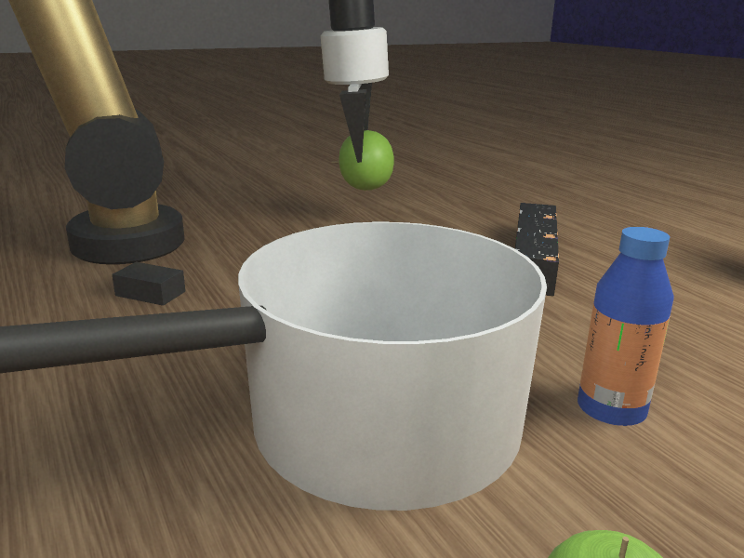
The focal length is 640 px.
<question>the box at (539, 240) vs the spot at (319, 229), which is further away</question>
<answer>the box at (539, 240)</answer>
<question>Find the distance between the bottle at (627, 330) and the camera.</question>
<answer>0.436 metres</answer>
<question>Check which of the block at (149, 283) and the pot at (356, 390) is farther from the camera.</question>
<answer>the block</answer>
